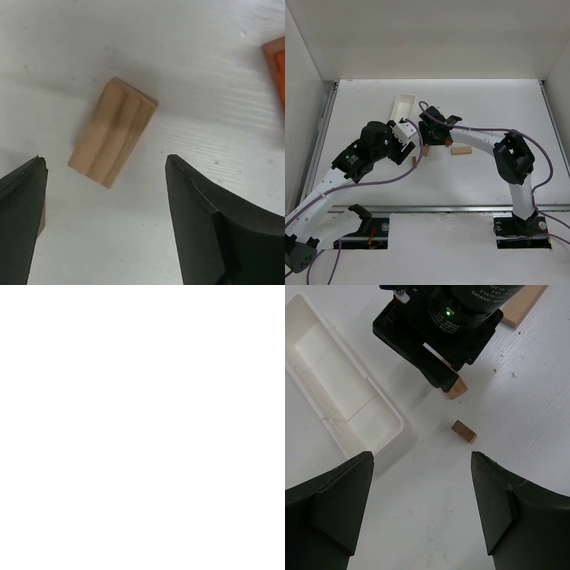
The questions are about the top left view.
- Could you tell me the width of the tan block at [113, 131]? (in inches) Roughly is fine.
- approximately 1in
